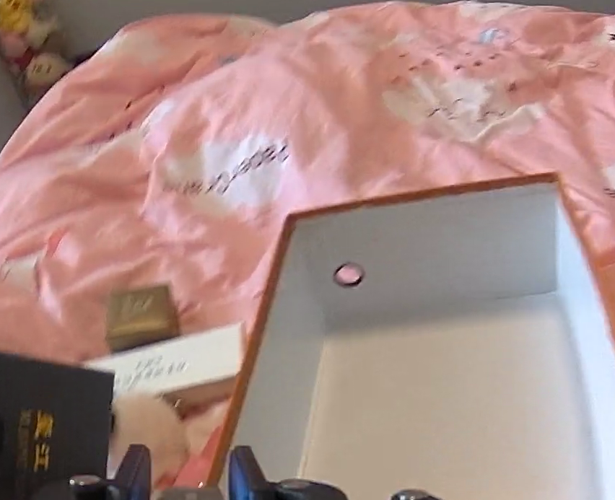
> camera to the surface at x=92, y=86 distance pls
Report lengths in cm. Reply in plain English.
The distance from the camera to the surface at x=92, y=86 is 93.2 cm.
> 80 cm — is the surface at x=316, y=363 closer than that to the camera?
yes
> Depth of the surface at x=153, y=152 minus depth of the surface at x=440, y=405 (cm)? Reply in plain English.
The distance from the camera to the surface at x=153, y=152 exceeds that to the surface at x=440, y=405 by 32.6 cm.
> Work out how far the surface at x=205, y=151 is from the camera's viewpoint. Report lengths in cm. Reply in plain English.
The surface at x=205, y=151 appears at a camera distance of 68.4 cm.
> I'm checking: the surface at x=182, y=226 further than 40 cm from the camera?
yes
